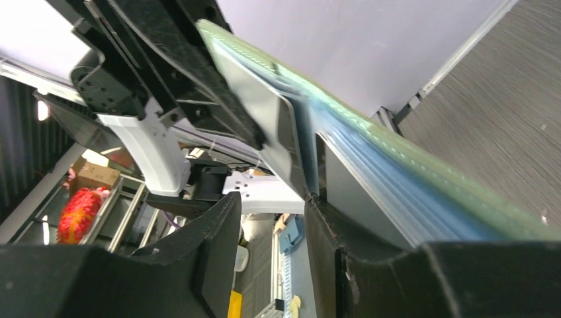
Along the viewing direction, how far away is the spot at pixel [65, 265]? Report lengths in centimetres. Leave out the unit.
3.3
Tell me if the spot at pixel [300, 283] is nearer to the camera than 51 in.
yes
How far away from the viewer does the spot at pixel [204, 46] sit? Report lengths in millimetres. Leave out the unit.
164
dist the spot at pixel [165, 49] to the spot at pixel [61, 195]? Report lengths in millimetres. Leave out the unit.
4662
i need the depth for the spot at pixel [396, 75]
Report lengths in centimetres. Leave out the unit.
64.8
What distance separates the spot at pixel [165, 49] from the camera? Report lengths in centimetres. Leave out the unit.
15.7
